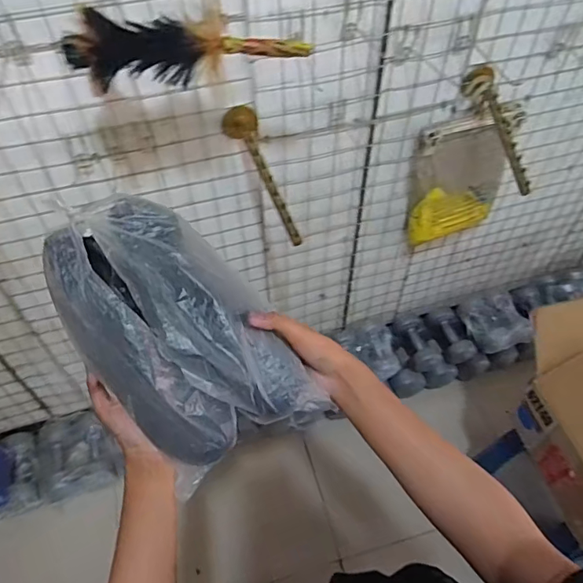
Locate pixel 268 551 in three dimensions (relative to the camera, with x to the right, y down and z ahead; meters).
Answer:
(-0.067, 0.754, 1.405)

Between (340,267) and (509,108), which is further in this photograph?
(340,267)

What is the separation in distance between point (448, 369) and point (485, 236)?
446 millimetres

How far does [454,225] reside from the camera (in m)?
1.259

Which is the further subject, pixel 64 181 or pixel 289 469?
pixel 289 469

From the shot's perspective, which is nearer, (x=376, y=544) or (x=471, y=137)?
(x=471, y=137)

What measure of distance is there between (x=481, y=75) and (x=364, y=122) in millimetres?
254

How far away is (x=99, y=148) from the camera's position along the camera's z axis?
90.1 centimetres

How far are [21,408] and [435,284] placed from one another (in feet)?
4.421

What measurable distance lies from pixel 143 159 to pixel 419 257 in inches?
34.49

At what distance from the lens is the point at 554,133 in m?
1.216

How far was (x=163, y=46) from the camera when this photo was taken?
25.26 inches

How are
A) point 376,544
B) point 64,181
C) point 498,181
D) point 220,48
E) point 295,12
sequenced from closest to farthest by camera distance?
point 220,48 < point 295,12 < point 64,181 < point 498,181 < point 376,544

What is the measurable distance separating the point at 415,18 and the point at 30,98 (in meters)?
0.681

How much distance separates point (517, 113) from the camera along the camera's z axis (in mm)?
1072

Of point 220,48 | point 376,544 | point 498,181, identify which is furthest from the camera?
point 376,544

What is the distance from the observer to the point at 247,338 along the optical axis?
0.469 metres

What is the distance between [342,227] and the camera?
1259 mm

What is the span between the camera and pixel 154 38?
638 mm

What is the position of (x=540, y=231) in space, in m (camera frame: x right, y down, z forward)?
(0.796, -0.192, 1.549)

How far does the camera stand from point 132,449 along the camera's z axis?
50.2 centimetres

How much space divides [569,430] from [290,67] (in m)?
0.833

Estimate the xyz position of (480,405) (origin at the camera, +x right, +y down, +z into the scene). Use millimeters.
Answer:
(631, 379, 1619)
